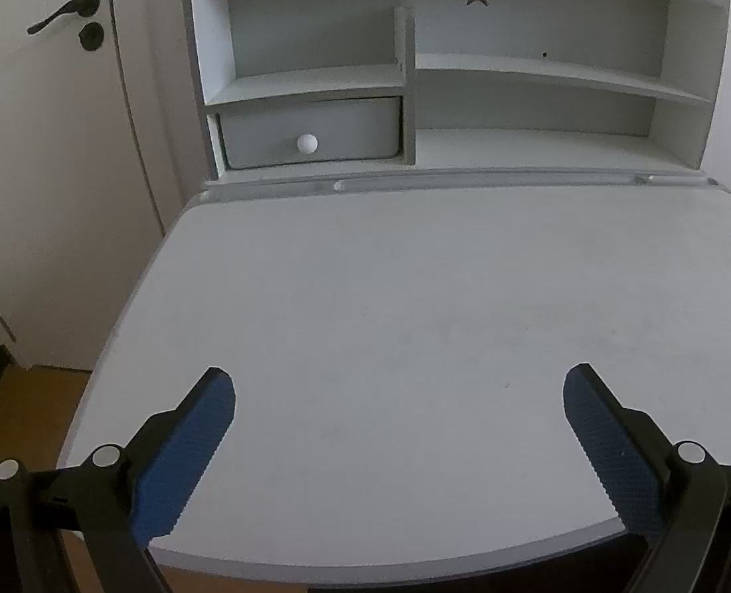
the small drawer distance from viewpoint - 47 centimetres
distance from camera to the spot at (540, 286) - 31 centimetres
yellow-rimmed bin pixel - not visible
